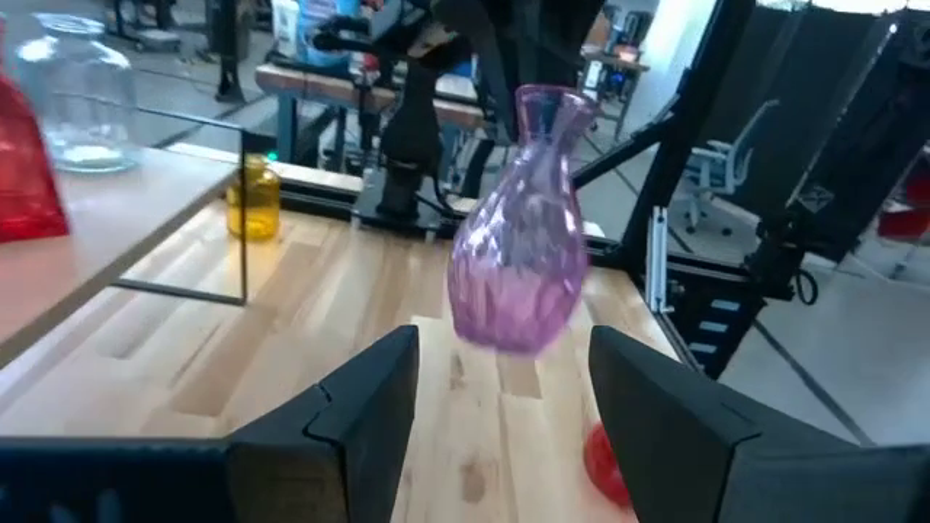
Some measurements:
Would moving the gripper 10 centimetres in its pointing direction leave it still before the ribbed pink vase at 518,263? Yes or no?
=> No
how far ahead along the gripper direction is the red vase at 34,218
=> 14.8 centimetres more.
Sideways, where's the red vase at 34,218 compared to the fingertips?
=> About 24.6 centimetres to the left.
